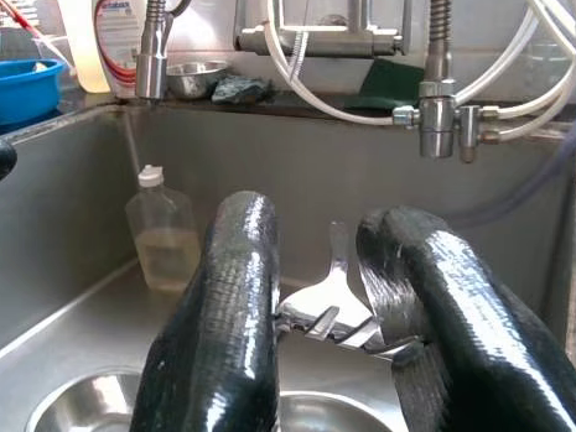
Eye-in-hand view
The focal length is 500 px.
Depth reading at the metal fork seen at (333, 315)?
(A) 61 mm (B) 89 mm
B
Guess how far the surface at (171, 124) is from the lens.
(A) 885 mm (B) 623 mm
B
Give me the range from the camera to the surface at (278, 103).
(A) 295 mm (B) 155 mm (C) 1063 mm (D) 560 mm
D
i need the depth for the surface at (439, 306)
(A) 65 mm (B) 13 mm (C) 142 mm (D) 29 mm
A
